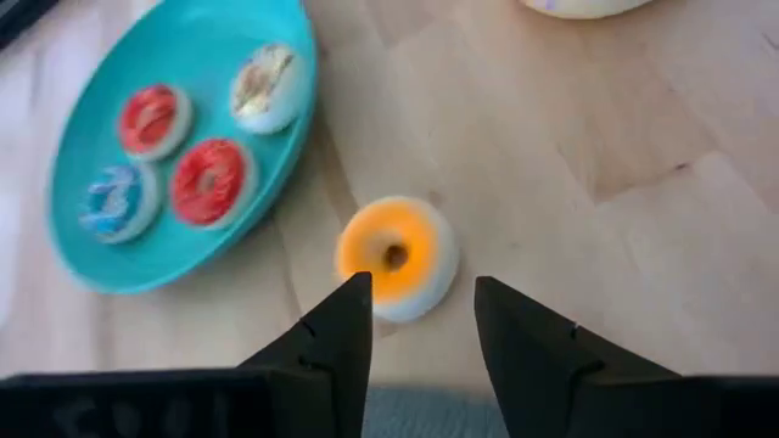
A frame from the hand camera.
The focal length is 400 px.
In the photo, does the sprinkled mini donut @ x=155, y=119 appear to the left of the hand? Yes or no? Yes
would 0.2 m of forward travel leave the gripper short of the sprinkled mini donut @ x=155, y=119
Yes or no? No
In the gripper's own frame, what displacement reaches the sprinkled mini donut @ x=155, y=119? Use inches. Left: 6.1 in, then up: 1.3 in, then forward: 5.8 in
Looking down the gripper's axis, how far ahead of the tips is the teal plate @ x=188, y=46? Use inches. 7.9 in
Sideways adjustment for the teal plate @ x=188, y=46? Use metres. Left: 0.154 m
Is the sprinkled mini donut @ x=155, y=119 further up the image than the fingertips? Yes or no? Yes
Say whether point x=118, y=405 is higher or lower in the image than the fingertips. Lower
